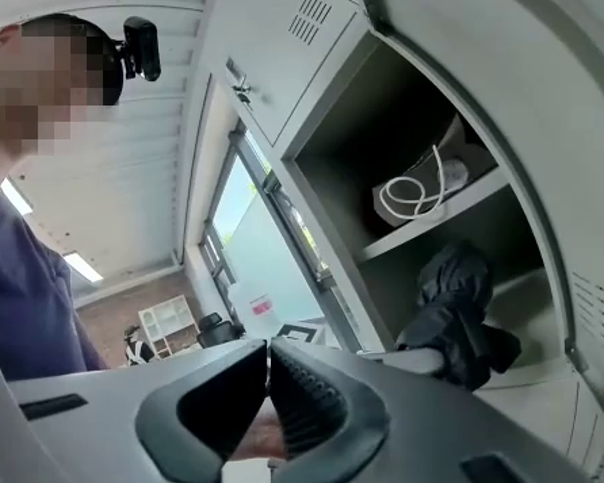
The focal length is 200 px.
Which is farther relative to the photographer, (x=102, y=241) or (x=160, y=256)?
(x=160, y=256)

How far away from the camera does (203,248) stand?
3.401 meters

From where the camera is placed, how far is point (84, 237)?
70.12 inches

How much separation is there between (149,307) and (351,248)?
13.617 ft

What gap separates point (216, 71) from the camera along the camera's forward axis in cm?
39.2

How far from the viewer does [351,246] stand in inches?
13.97

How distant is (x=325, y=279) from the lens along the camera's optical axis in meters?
1.356

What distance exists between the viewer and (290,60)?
0.822ft

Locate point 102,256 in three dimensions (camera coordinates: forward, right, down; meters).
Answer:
(2.338, -3.135, 0.264)

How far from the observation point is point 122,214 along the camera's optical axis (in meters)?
1.972

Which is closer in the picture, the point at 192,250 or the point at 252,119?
the point at 252,119

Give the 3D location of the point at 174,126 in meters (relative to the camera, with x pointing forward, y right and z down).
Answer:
(1.501, -1.149, -1.074)

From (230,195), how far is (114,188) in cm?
132.3

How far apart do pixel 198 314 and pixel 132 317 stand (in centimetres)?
126.9

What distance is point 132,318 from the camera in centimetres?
284.3

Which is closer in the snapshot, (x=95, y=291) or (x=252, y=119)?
(x=252, y=119)

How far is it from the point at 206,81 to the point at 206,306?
10.537ft
